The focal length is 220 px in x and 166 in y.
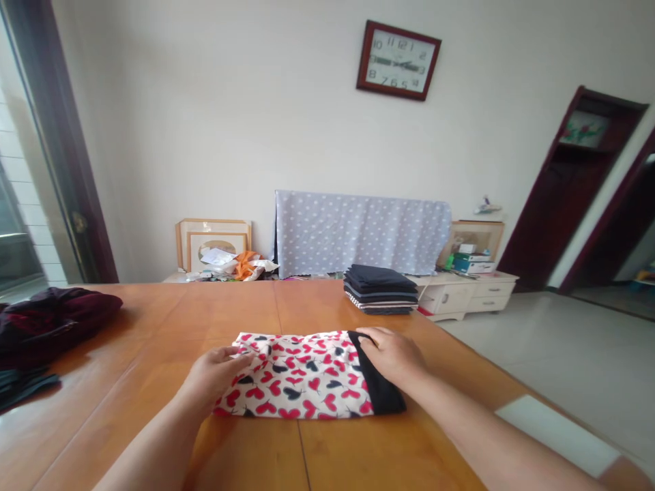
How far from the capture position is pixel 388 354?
363 mm

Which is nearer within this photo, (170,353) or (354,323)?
(170,353)

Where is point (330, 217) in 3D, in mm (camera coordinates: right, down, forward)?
(14, -245, 1450)

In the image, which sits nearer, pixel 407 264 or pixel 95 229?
pixel 95 229

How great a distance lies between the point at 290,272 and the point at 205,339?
99.9cm

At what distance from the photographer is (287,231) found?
1366 millimetres

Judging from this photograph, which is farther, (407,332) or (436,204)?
(436,204)

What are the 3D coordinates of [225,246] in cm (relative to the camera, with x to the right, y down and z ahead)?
(-74.1, 1.2, 149.9)

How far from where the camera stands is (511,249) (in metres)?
2.654

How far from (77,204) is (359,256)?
1.690m

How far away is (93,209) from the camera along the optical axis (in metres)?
1.077

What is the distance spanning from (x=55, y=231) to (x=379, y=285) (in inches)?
64.51

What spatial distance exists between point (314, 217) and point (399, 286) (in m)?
0.887

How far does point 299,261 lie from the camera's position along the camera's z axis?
1.476 metres

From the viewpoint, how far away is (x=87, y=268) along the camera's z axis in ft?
3.650

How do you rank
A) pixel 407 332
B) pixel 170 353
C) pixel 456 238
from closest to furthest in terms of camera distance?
1. pixel 170 353
2. pixel 407 332
3. pixel 456 238

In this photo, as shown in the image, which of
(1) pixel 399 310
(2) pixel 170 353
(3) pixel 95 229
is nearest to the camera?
(2) pixel 170 353

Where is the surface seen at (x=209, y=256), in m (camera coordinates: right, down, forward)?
(-0.844, 0.099, 1.461)

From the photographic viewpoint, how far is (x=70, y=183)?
0.966 meters

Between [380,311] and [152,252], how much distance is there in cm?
183.5

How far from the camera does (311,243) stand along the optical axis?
4.835 ft

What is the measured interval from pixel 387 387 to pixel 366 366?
0.050 meters

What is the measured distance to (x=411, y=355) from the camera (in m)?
0.359
